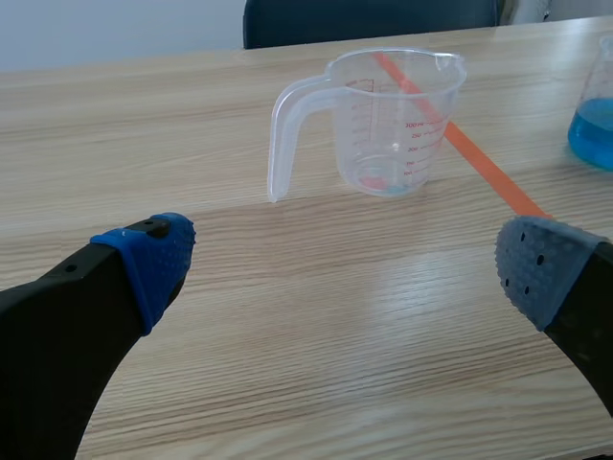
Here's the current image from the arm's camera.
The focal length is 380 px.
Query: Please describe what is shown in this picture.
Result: Two gripper fingers with blue textured tips are seen above a light wooden table bearing a clear plastic measuring cup, an orange strip and, at the right edge, a transparent vessel of blue liquid.
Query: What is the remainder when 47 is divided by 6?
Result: Five.
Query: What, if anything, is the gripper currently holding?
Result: The gripper is not holding anything, as the space between its fingers is empty.
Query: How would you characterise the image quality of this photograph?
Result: Reasonably clear and evenly lit.
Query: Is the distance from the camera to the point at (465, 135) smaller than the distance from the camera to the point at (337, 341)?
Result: no
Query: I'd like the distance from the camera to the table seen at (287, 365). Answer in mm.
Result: 190 millimetres
